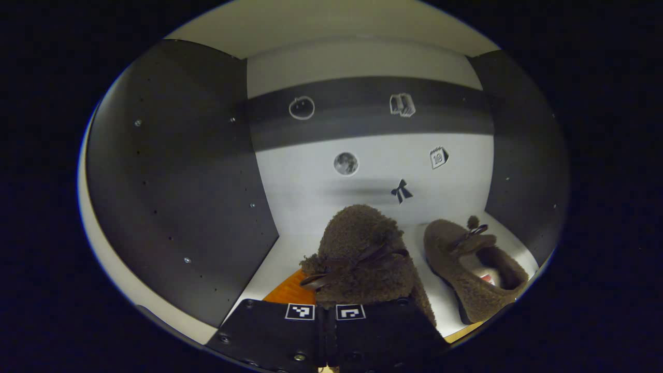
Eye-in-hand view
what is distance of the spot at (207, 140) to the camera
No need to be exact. 17 centimeters.
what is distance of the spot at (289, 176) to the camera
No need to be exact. 30 centimeters.
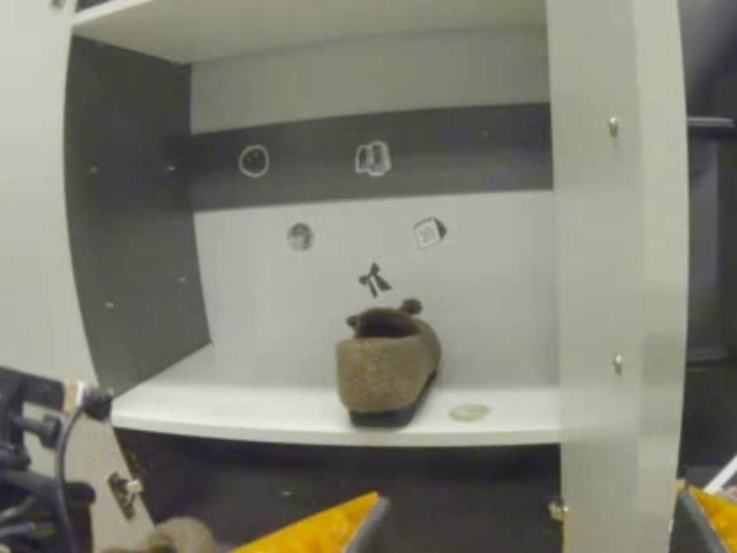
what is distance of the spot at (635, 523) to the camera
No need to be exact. 18 centimeters.
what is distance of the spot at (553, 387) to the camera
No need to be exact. 52 centimeters.
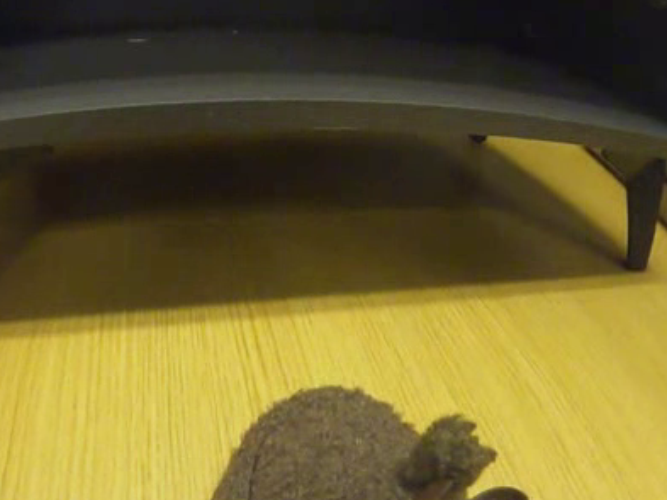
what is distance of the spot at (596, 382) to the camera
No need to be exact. 25 centimeters.
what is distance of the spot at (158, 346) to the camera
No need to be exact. 25 centimeters.
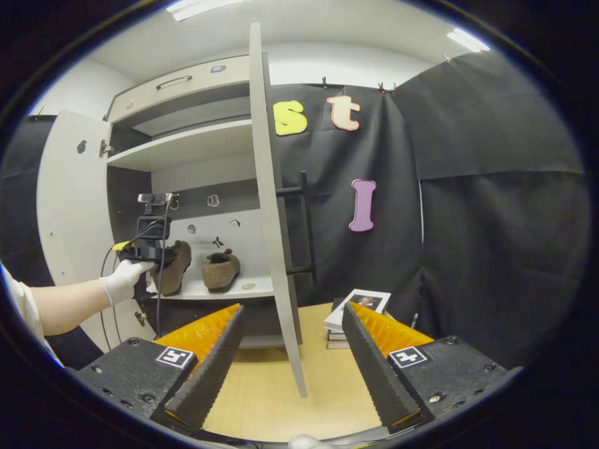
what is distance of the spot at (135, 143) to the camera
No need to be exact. 48 centimeters.
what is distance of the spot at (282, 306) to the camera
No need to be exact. 19 centimeters.
